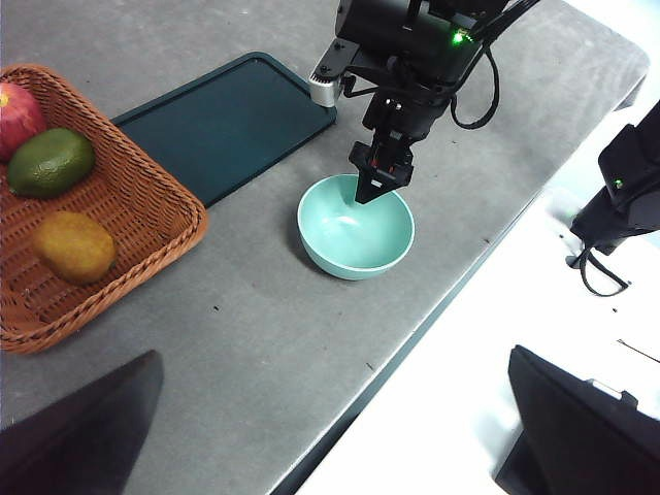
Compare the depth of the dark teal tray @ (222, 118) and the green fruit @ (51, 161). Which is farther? The dark teal tray is further away.
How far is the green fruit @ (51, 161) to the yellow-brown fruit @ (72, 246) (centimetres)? Straight line: 9.9 cm.
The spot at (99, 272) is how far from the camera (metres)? The spot at (99, 272) sits about 0.413 m away.
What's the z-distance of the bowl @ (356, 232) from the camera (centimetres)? 51.8 cm, roughly.
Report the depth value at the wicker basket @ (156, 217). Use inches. The wicker basket @ (156, 217) sits about 18.2 in away.
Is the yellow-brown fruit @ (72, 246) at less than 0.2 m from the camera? no
